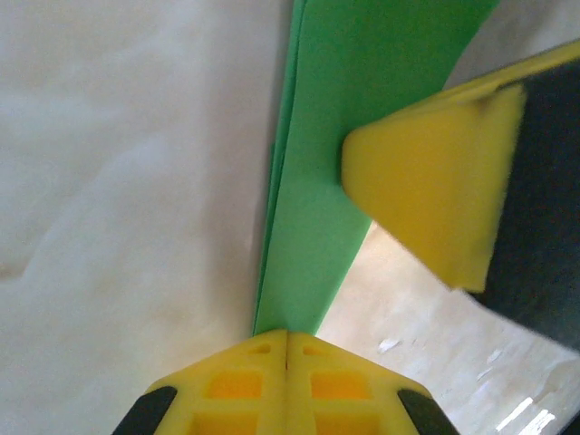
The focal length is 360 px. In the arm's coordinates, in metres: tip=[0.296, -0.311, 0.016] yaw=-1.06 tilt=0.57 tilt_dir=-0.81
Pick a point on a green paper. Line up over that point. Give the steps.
Green paper: pixel (367, 58)
Where the gripper would land: (283, 347)
Offset right in the picture ≈ 0.020 m
Offset up in the picture ≈ 0.072 m
Picture right, in the arm's axes = (cos(yaw), sin(yaw)) = (cos(-1.06), sin(-1.06)) = (0.489, -0.872)
Picture up, in the arm's axes = (-sin(yaw), cos(yaw)) = (0.872, 0.489)
Move = offset right × picture right + offset up × picture up = 0.020 × (0.489, -0.872) + 0.072 × (0.872, 0.489) = (0.073, 0.018) m
Goal = tip + move = (0.296, -0.311) + (0.073, 0.018) = (0.369, -0.293) m
Length of the move = √(0.073² + 0.018²) = 0.075 m
Already lined up (within 0.02 m)? 0.075 ≥ 0.02, so no
